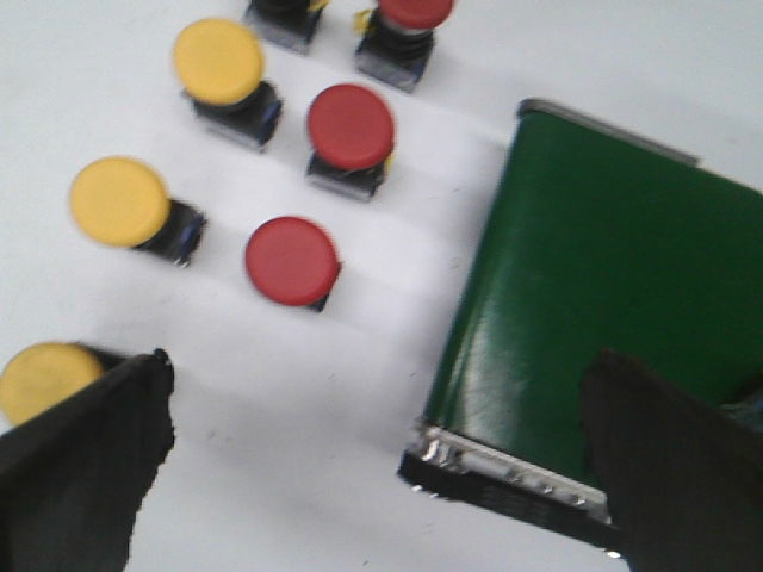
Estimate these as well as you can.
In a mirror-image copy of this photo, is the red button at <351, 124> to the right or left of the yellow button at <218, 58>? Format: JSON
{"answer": "left"}
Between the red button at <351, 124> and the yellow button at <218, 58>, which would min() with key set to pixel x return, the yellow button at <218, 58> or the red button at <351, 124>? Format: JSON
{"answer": "the yellow button"}
